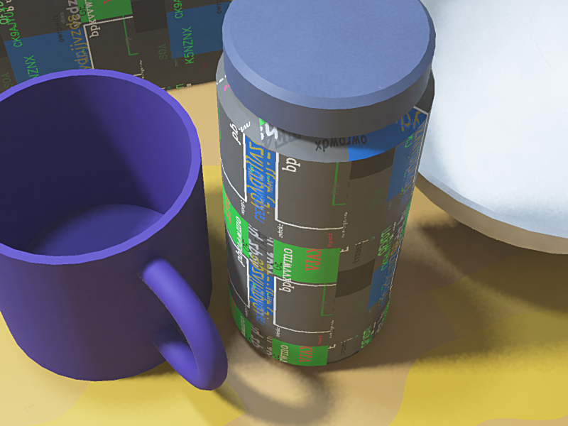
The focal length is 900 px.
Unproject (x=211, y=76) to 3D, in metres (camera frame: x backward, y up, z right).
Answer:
(-0.426, 0.065, -0.034)

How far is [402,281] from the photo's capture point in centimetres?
36.6

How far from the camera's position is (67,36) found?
0.383m

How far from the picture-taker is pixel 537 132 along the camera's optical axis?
0.409 m

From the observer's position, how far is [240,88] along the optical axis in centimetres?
23.8

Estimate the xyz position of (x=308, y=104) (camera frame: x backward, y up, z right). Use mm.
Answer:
(-226, 27, 6)

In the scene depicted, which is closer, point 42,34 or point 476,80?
point 42,34

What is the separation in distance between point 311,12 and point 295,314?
10.9 cm

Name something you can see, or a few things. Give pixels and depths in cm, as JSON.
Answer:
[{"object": "mug", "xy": [98, 196], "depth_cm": 37.6}]

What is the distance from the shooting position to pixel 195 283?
0.327 metres

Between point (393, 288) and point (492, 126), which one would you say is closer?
point (393, 288)

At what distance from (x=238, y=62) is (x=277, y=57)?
10 mm

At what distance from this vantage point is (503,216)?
32.3cm

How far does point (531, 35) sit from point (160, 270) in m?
0.234

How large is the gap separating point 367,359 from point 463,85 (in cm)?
14.8

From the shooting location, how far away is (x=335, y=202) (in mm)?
254

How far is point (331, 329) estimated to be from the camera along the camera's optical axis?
1.033ft

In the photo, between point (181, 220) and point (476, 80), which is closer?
point (181, 220)
